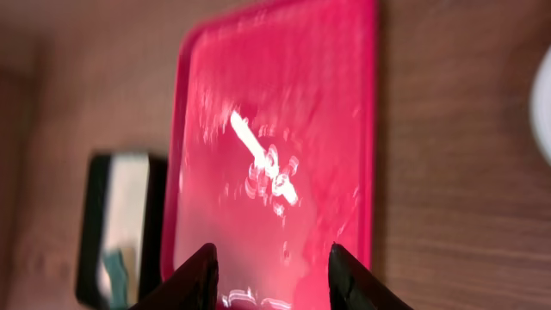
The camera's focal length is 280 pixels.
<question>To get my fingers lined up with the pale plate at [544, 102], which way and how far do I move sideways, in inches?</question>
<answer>right by 8.3</answer>
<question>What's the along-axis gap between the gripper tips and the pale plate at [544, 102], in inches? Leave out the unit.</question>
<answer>5.6</answer>
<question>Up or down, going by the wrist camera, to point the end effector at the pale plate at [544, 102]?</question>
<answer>up</answer>
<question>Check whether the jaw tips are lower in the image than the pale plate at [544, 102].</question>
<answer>yes</answer>
